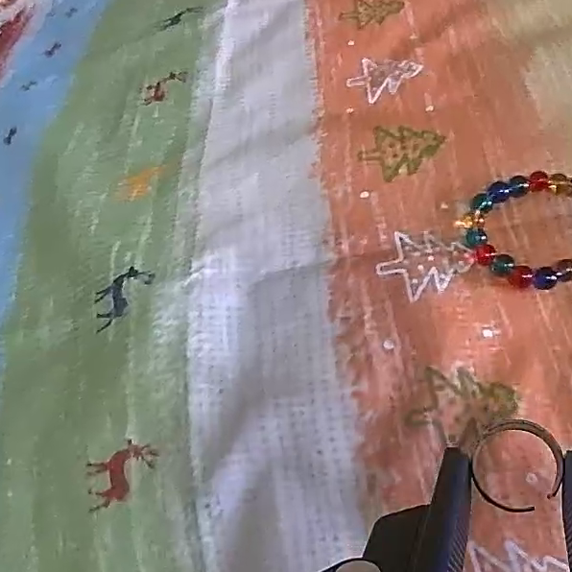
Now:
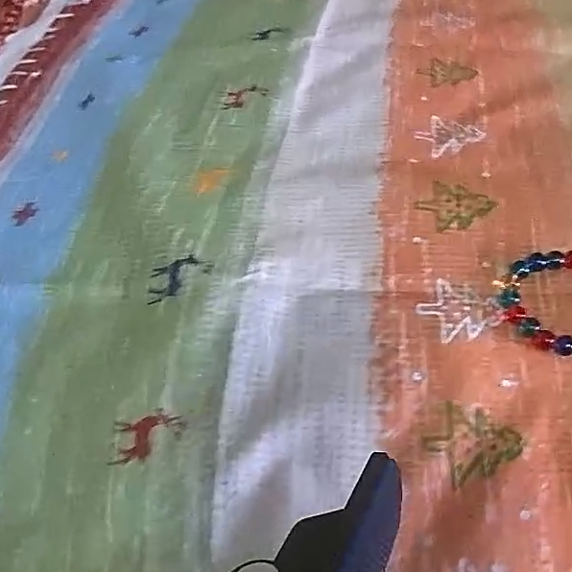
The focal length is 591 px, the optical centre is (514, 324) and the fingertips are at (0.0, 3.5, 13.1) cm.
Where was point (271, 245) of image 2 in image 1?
[211, 236]
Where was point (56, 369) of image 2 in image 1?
[23, 423]
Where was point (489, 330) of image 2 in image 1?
[460, 278]
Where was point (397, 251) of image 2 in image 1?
[347, 212]
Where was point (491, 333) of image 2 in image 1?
[462, 280]
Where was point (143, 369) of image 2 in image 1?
[104, 403]
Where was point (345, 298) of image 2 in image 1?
[298, 277]
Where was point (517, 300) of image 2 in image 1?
[484, 238]
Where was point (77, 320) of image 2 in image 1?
[34, 367]
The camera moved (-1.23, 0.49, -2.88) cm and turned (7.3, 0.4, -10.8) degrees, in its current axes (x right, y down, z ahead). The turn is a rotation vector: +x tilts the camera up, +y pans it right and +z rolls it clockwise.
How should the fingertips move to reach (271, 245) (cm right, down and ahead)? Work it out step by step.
Match in image 1: (211, 236)
Lens distortion: too large to triangulate
Depth by eye ≈ 28.1 cm
Right of the camera ≈ -12.4 cm
Down from the camera ≈ -4.1 cm
From the fingertips = (right, down, depth) − fingertips = (-12.4, -4.1, 28.1) − (0.0, 3.5, 13.1) = (-12.4, -7.6, 15.0) cm
Between the fingers? no
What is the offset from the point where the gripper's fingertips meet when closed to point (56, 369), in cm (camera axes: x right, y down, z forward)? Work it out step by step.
Match in image 1: (23, 423)
Lens distortion: too large to triangulate
Depth by eye ≈ 21.9 cm
Right of the camera ≈ -21.9 cm
Down from the camera ≈ 2.1 cm
From the fingertips = (right, down, depth) − fingertips = (-21.9, 2.1, 21.9) − (0.0, 3.5, 13.1) = (-21.9, -1.4, 8.8) cm
Between the fingers? no
